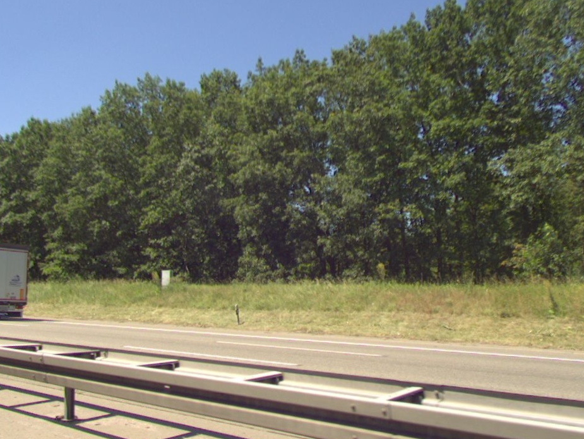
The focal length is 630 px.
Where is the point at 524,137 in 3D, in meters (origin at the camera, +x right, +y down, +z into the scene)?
(13.63, -4.61, 38.51)

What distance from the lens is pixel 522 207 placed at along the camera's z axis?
3666 centimetres

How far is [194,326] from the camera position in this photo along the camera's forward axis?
31.9m

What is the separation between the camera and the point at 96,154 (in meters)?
63.9

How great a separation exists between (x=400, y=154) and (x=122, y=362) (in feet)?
105

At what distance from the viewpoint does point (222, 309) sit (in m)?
33.3

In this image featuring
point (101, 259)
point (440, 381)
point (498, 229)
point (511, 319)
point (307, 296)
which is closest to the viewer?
point (440, 381)

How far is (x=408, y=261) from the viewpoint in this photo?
44249 mm

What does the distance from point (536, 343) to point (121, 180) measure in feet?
176

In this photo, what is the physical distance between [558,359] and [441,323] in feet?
25.7

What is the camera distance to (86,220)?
67.7 metres

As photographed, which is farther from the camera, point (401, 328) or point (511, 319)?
point (401, 328)

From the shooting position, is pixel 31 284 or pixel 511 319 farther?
pixel 31 284

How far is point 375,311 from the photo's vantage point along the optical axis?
2782cm

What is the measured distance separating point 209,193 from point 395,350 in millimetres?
36402

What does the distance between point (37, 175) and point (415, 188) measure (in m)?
42.5

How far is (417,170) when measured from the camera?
45.9 m

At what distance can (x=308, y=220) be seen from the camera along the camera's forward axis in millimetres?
46641

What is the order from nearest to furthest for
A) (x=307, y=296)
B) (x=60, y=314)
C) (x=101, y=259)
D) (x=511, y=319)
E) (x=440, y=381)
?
(x=440, y=381)
(x=511, y=319)
(x=307, y=296)
(x=60, y=314)
(x=101, y=259)

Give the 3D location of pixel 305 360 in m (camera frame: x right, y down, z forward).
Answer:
(0.30, 3.26, 14.85)

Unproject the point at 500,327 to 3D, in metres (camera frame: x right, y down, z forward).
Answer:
(7.73, 3.91, 23.61)

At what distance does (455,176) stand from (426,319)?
16.3 meters

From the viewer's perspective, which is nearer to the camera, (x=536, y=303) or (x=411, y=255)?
(x=536, y=303)
